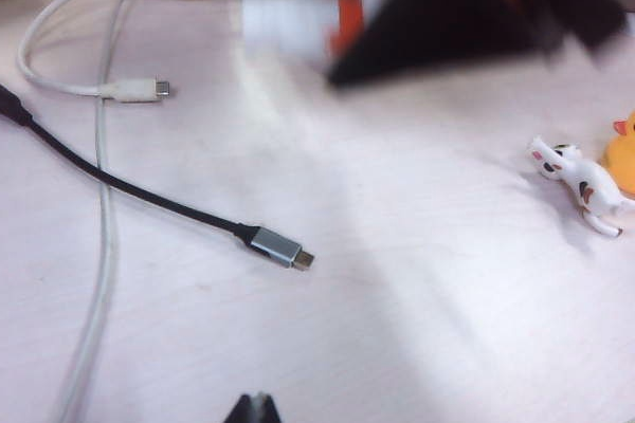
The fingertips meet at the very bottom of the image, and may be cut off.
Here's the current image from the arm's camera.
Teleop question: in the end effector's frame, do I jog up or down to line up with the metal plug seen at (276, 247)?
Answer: Down.
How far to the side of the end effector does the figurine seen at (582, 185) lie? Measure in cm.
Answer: Right: 14 centimetres.
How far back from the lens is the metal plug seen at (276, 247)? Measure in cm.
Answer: 20 centimetres.
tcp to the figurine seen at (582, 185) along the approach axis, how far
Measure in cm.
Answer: 14 centimetres.
